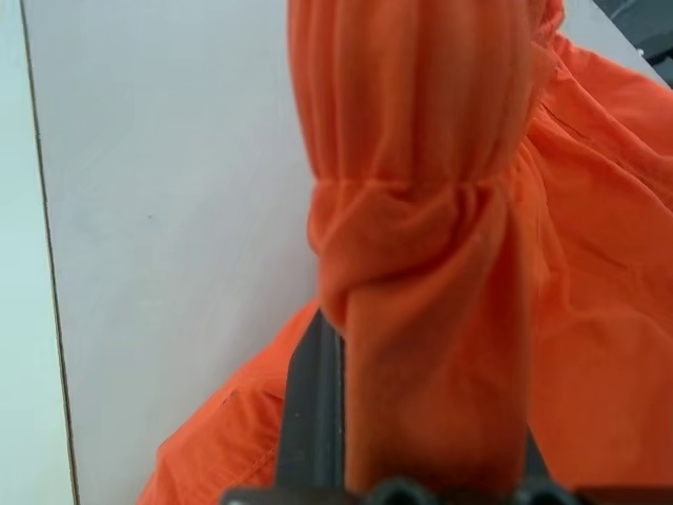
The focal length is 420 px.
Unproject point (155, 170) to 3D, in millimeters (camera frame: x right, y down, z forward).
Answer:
(-122, -57, 280)

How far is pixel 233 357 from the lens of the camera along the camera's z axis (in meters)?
0.227

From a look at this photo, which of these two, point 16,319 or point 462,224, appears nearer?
point 462,224

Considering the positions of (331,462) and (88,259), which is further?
(88,259)

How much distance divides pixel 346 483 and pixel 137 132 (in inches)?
11.75

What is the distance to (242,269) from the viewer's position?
242 mm

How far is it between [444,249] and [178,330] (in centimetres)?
20.9

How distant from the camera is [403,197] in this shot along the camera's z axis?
68mm

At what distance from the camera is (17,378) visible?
0.840 feet

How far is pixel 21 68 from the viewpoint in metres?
0.345

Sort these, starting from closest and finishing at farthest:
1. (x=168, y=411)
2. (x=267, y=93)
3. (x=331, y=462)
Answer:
(x=331, y=462), (x=168, y=411), (x=267, y=93)

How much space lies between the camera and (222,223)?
0.254 m

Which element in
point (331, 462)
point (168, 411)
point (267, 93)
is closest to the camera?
point (331, 462)

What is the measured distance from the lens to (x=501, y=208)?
0.229ft

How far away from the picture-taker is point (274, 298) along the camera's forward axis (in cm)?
23.2

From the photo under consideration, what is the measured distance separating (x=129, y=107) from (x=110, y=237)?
103mm

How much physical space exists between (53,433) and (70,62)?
11.19 inches

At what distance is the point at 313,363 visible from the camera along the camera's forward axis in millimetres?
75

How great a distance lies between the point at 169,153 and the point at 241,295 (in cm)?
11.9

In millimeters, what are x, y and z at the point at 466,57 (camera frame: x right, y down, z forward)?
(20, -30, 63)

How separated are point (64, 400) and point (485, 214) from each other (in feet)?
0.889

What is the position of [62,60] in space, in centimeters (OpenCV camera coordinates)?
(-22.4, -16.1, 33.7)

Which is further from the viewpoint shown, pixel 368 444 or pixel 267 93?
pixel 267 93
